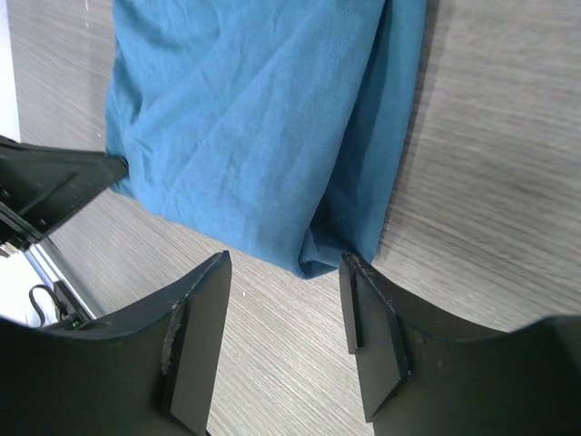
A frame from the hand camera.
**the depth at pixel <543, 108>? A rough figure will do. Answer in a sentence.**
It's roughly 13 cm from the lens.

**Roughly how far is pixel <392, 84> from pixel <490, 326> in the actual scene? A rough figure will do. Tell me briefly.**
Around 11 cm.

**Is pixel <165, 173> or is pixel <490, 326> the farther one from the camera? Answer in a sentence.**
Pixel <165, 173> is further.

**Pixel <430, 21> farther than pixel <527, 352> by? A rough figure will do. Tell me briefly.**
11 cm, approximately.

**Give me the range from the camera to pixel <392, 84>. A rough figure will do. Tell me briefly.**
Looks like 15 cm.

